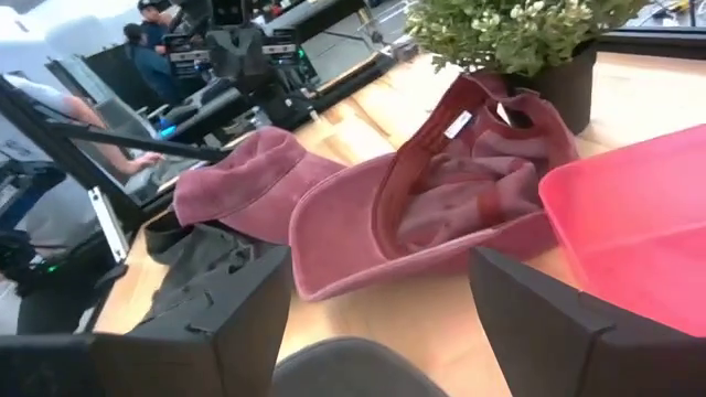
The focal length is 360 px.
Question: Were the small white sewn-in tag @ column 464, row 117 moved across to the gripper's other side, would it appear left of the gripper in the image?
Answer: Yes

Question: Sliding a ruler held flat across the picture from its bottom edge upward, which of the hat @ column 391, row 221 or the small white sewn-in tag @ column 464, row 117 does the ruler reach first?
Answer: The hat

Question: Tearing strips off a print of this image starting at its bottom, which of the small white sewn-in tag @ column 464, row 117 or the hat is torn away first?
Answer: The hat

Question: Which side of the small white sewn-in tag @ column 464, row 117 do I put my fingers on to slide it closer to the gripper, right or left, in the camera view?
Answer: Right

